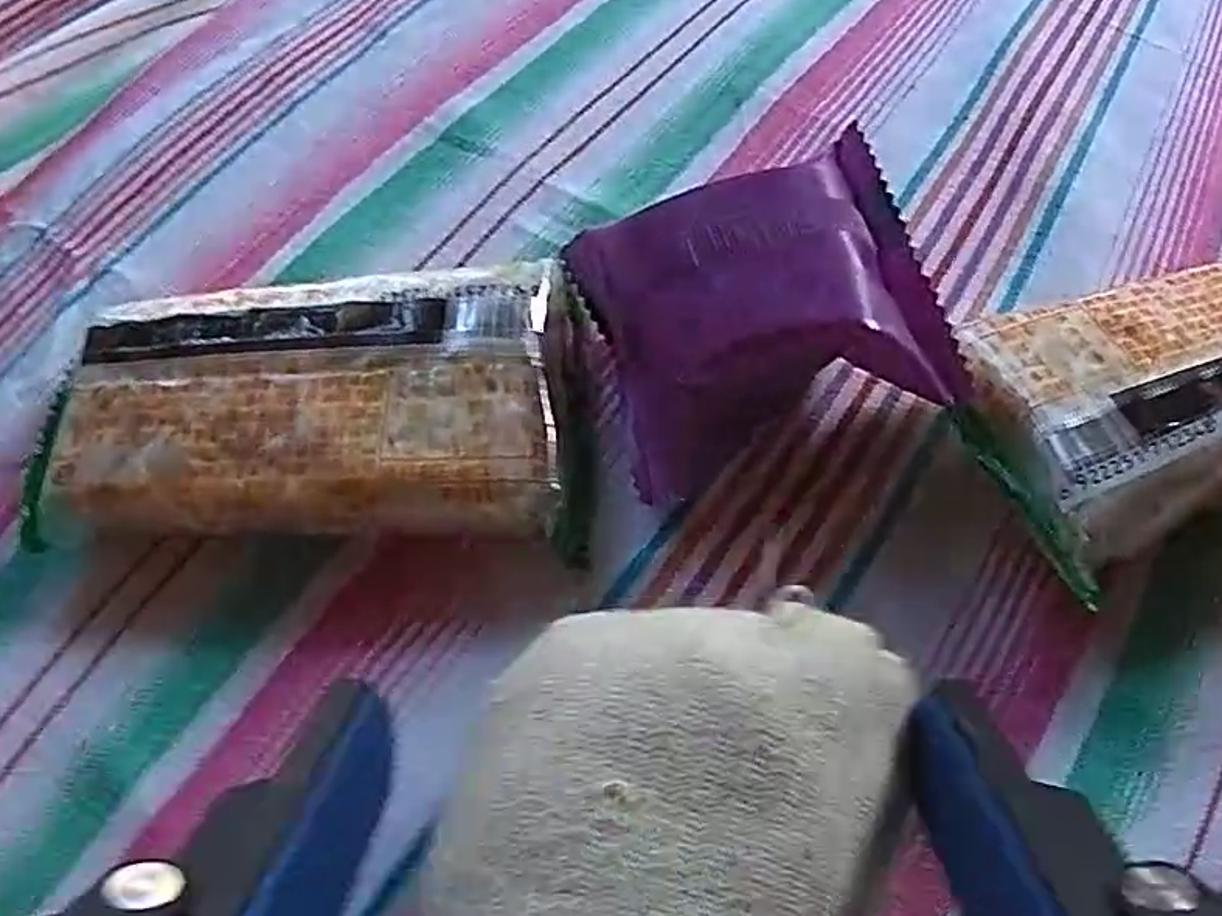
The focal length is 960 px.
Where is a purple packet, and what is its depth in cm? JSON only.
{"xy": [725, 291], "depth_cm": 14.9}
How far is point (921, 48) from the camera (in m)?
0.23
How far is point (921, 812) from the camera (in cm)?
10.6
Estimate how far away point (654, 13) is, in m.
0.24
